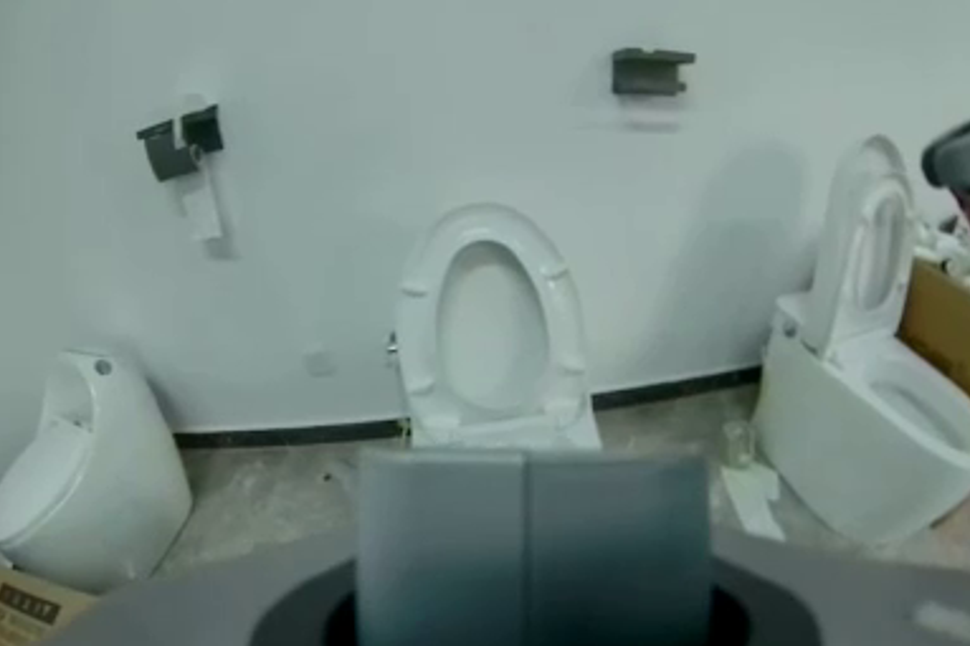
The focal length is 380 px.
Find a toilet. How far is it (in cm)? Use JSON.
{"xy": [485, 320], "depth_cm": 71.6}
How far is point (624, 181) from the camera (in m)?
0.911
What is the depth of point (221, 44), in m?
0.612
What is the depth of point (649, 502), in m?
0.065
